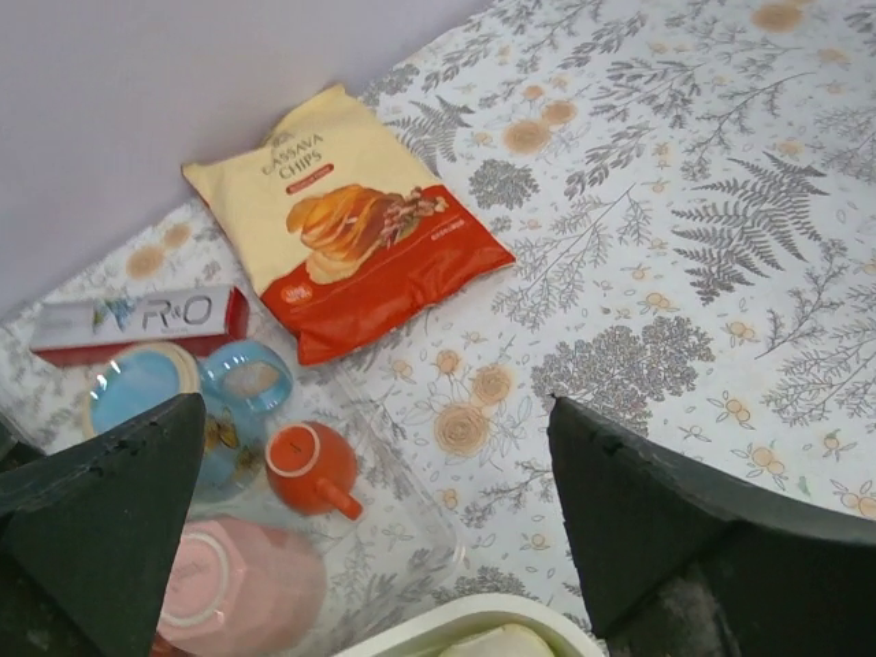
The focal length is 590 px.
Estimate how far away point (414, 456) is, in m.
0.434
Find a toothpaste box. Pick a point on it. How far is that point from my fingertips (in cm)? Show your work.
Where the fingertips would meet: pixel (371, 409), depth: about 14.9 cm
Toothpaste box: pixel (195, 318), depth: about 48.1 cm
Ahead = object depth - fingertip depth = 48.1 - 14.9 = 33.2 cm
Right of the fingertips: about -14.9 cm
Down from the fingertips: about -3.2 cm
Distance = sqrt(ahead^2 + right^2 + down^2) = sqrt(33.2^2 + (-14.9)^2 + (-3.2)^2) = 36.5 cm
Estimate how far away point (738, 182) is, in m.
0.479
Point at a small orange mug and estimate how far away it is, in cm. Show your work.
Pixel: (311, 459)
Edge pixels: (269, 477), (356, 468)
Size in pixels = sqrt((356 - 269)^2 + (477 - 468)^2) = 87 px
Physical size: about 6.2 cm
Distance from the camera = focal length * physical size / size in pixels = 590 * 6.2 / 87 = 42.0 cm
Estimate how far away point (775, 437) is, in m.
0.386
